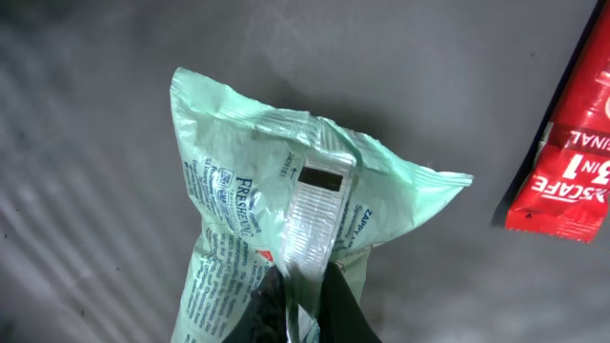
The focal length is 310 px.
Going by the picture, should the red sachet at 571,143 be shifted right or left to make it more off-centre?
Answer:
Right.
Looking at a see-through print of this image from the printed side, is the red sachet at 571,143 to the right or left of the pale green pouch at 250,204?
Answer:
Right.
